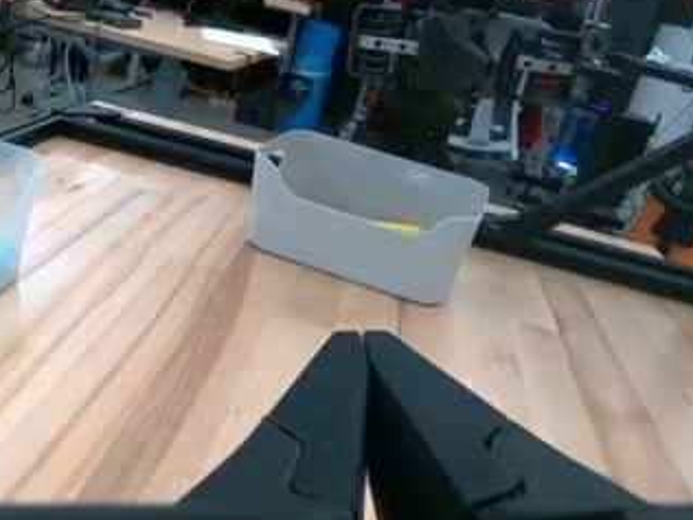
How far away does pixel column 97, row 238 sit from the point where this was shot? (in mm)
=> approx. 557 mm
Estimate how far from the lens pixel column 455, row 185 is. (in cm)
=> approx. 67.1 cm
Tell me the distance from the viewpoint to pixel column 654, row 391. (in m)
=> approx. 0.558 m
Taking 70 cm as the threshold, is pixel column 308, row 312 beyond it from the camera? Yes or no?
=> no
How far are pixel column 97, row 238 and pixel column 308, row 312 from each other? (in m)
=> approx. 0.181 m
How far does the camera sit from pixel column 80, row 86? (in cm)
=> approx. 350.2 cm
